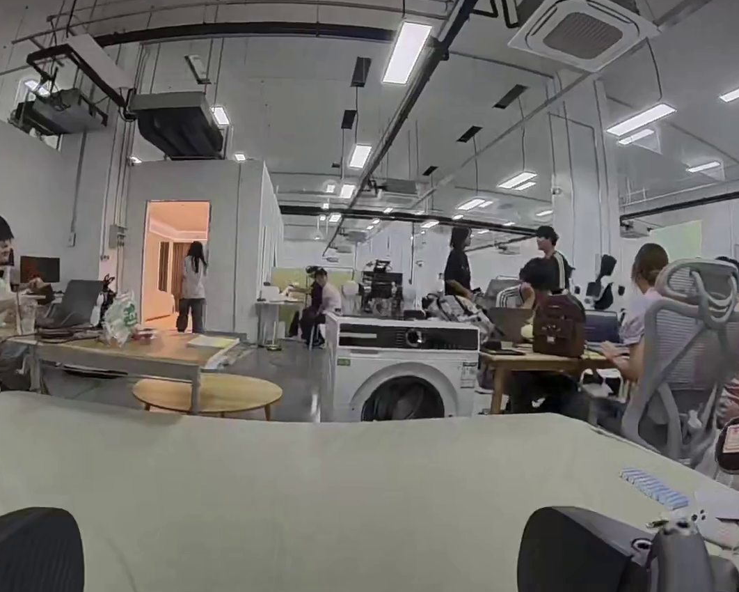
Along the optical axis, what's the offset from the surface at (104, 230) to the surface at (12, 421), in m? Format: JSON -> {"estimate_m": -4.30}
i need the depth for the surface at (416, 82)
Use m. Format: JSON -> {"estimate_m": 4.62}
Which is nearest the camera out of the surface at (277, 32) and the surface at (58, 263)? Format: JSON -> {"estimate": "surface at (277, 32)"}
